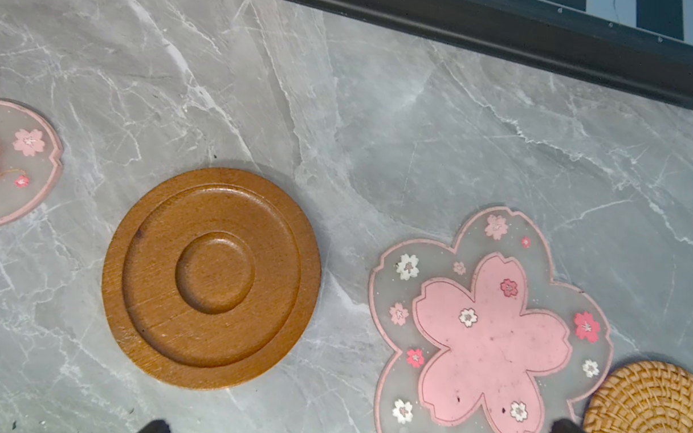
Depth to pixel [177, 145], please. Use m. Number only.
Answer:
0.227
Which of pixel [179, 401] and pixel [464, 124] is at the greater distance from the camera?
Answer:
pixel [464, 124]
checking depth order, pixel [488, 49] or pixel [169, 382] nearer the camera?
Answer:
pixel [169, 382]
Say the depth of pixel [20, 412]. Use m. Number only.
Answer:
0.191
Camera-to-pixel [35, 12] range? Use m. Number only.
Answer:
0.233
